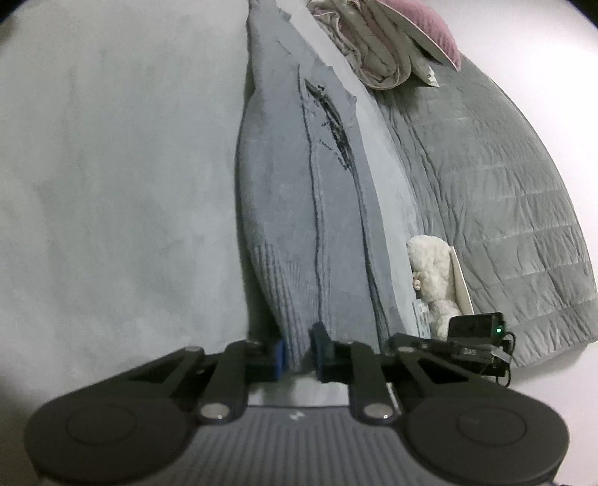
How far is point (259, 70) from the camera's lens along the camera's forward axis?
0.191 metres

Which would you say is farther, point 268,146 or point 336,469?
point 268,146

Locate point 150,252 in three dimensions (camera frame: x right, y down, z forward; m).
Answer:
(-0.055, -0.004, 0.097)

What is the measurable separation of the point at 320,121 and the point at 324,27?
31.66 inches

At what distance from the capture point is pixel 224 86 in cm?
16.5

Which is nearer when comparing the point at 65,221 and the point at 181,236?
the point at 65,221

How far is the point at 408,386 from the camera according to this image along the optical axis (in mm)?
76

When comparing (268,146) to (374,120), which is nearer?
(268,146)

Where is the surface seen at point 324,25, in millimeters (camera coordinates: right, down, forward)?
(99, -838, 722)

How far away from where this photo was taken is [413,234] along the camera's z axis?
65.8 cm

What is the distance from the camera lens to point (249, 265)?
145mm

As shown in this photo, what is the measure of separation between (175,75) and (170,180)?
0.074 m

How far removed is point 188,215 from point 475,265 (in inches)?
31.70

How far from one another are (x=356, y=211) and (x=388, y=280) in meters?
0.093

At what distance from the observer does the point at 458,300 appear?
0.532 meters

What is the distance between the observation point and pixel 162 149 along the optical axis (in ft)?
0.364

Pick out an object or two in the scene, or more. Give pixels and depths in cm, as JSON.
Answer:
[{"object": "pale grey cover", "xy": [112, 187], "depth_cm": 8.7}, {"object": "quilt", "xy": [505, 187], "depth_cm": 72.2}, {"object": "grey knit sweater", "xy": [299, 194], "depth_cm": 19.4}, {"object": "white plush toy", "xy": [434, 273], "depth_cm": 51.0}]

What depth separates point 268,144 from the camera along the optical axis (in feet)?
0.578
